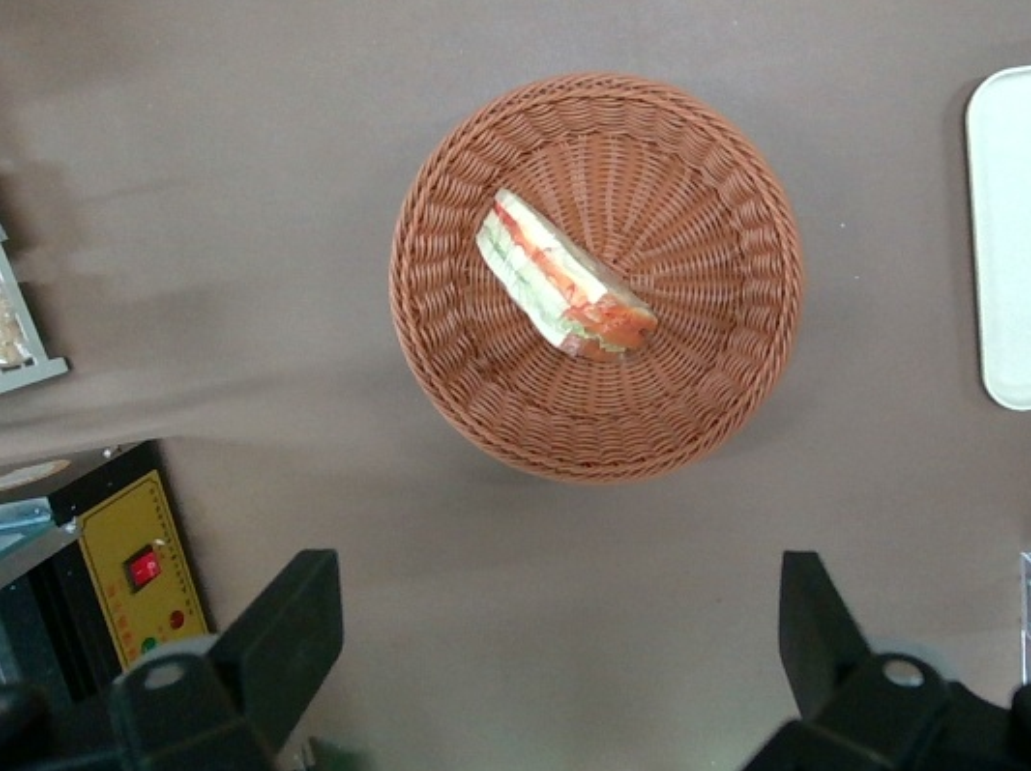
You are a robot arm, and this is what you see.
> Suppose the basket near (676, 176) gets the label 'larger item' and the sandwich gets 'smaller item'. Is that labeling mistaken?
No.
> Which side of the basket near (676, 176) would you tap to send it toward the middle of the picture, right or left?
Right.
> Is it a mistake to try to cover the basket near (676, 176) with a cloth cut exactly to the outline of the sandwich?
Yes.
